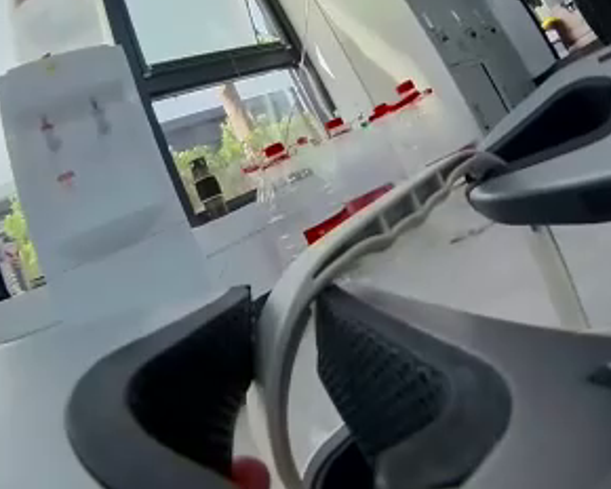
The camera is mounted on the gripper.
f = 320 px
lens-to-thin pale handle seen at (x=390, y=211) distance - 13cm.
